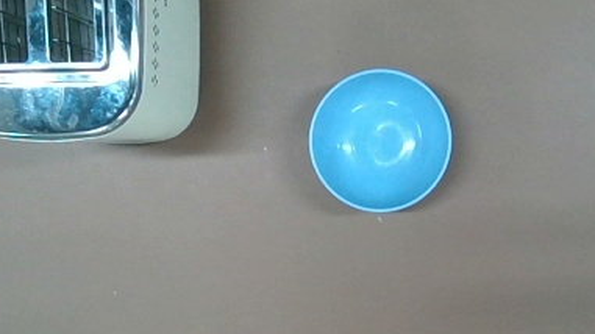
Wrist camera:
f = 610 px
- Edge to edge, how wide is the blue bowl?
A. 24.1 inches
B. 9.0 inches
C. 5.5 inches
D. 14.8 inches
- C
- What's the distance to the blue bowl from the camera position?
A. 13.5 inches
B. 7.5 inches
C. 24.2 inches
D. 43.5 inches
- C
